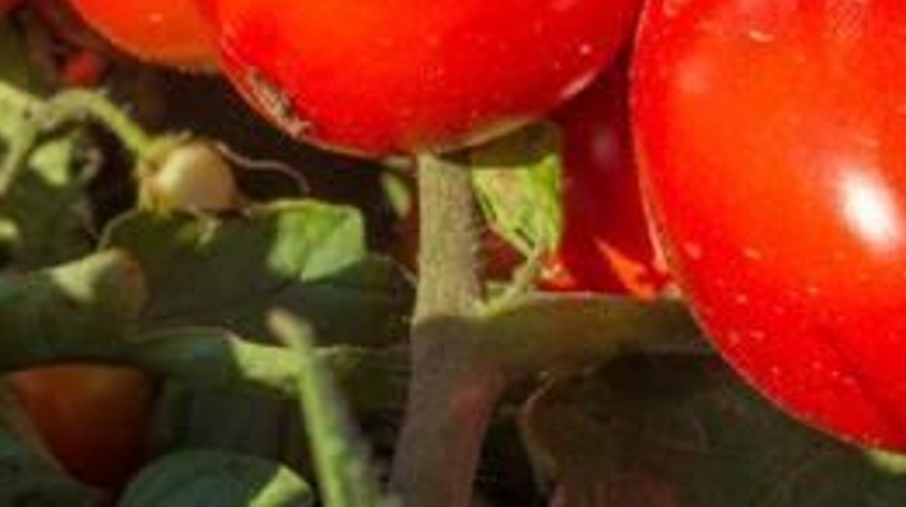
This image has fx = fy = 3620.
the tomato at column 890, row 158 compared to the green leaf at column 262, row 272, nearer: the tomato
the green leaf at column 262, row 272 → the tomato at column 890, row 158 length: 10 cm
